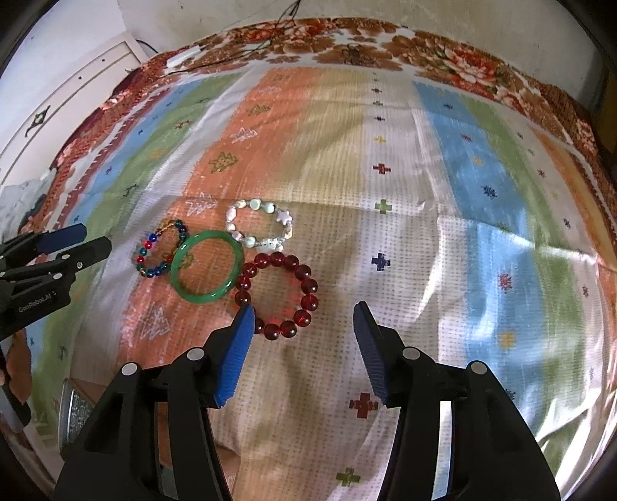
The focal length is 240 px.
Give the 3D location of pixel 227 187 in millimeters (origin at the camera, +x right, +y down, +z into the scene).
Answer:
(-88, -72, 246)

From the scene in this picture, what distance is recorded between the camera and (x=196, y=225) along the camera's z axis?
225mm

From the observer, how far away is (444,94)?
352mm

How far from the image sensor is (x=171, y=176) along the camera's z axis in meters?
0.27

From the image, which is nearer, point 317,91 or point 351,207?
point 351,207

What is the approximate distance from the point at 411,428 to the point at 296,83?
49.2cm

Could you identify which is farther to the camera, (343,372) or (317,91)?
(317,91)

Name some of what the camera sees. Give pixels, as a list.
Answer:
- red bead bracelet (278,295)
- silver box (75,409)
- green bangle (207,267)
- multicolour bead bracelet (161,249)
- pale stone bracelet (259,224)

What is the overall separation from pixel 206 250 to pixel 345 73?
446 millimetres

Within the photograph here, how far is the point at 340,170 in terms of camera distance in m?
0.24

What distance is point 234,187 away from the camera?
0.804ft

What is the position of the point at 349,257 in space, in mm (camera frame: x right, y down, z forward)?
(35, 4, 194)

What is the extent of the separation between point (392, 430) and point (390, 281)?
117 millimetres

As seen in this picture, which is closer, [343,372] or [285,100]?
[343,372]

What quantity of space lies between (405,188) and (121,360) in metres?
0.33

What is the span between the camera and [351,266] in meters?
0.19

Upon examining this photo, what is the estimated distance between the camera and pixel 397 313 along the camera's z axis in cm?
16.9

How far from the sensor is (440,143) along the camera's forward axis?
262 millimetres
